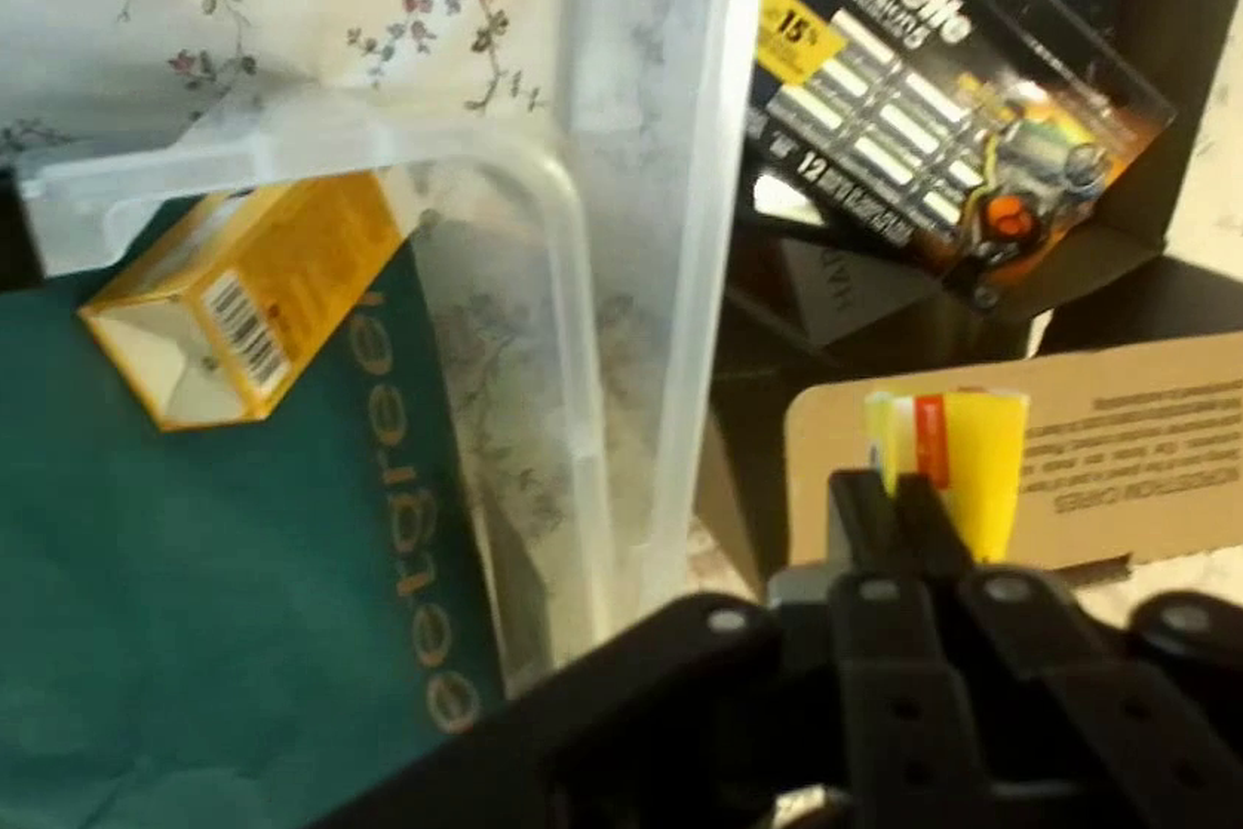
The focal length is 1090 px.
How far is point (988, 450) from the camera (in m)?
0.165
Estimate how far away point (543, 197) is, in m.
0.302
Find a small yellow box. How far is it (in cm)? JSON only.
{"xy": [215, 316], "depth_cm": 33.3}
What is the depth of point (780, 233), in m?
0.555
